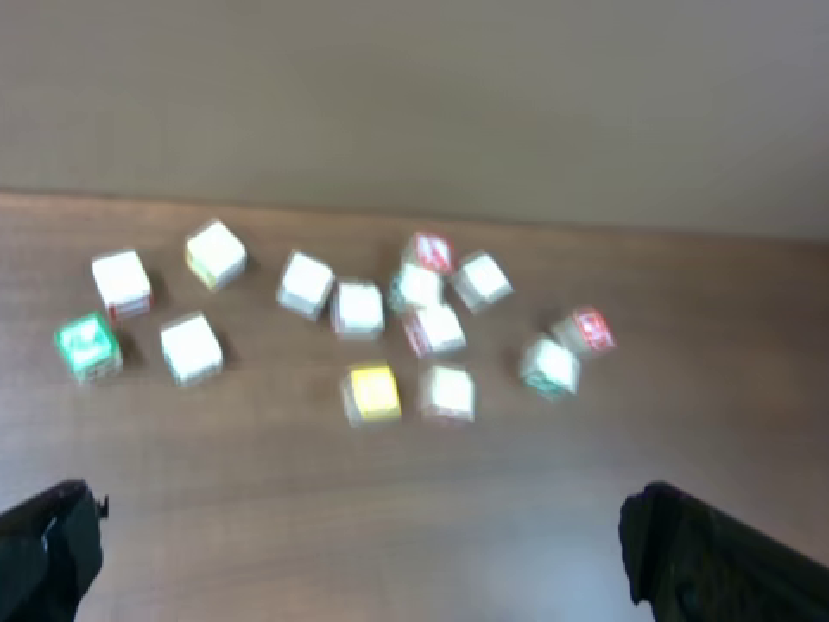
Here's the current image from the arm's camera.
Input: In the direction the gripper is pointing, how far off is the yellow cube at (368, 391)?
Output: 25.4 centimeters
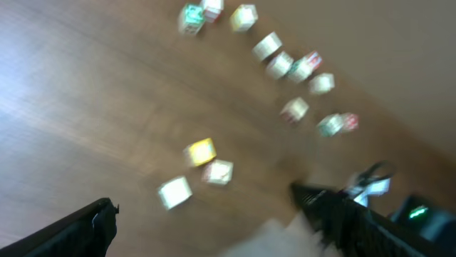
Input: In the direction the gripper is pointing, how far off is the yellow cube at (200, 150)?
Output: 22.0 centimeters
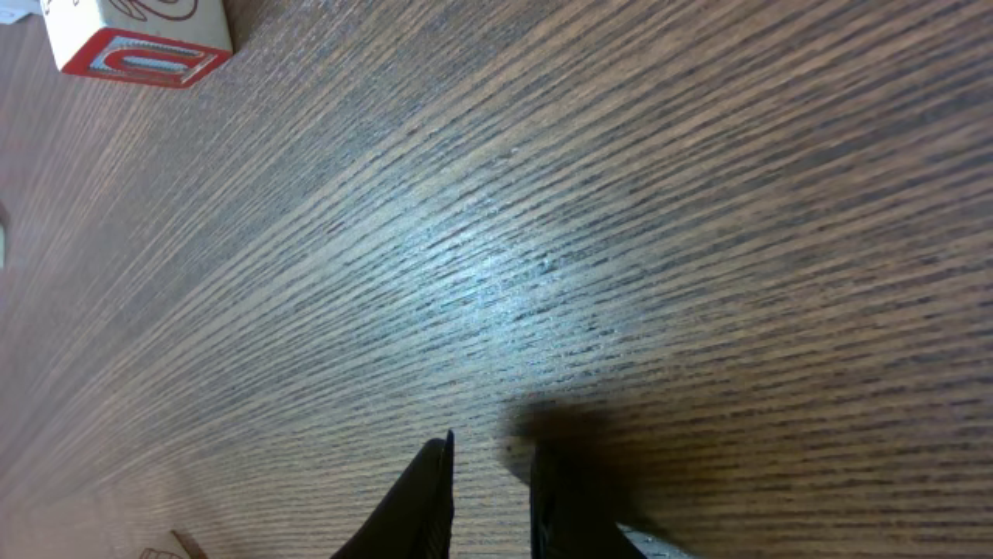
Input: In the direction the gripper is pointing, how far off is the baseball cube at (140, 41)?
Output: 5.4 centimeters
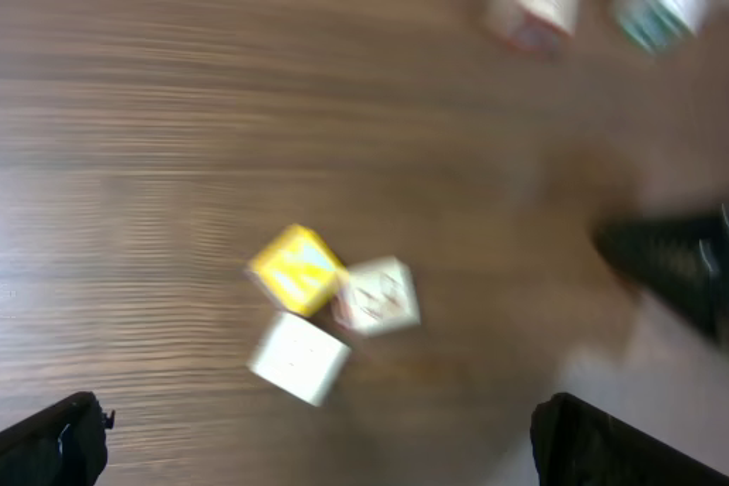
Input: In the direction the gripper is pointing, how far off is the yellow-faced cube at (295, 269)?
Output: 11.0 centimeters
